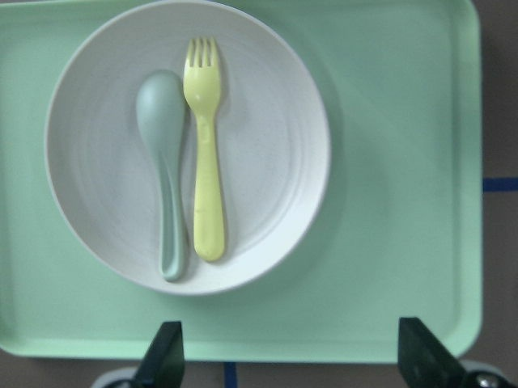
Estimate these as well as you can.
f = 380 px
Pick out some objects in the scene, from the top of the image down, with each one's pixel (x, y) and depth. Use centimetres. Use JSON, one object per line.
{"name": "yellow fork", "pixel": [201, 73], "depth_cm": 25.5}
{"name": "teal spoon", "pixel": [160, 106], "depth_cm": 25.7}
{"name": "white plate", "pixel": [273, 132], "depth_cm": 26.6}
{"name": "green tray", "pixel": [396, 232], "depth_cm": 27.1}

